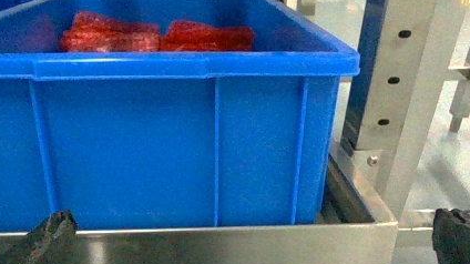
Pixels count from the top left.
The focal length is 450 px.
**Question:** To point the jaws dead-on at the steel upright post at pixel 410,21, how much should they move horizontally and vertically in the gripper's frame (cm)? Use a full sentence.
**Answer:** To center the steel upright post at pixel 410,21 on the tool axis, the gripper moves 17.3 centimetres right and 5.2 centimetres down.

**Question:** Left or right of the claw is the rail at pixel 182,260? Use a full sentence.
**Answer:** To reach the rail at pixel 182,260, the hand has to go left.

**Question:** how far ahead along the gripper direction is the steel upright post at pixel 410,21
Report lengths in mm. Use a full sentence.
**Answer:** The along-axis distance from the fingertips to the steel upright post at pixel 410,21 works out to 340 millimetres.

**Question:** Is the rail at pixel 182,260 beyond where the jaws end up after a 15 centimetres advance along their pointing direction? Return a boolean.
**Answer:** true

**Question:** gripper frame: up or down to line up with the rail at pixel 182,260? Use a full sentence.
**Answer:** For pointing at the rail at pixel 182,260, the required vertical shift in the gripper frame is down.

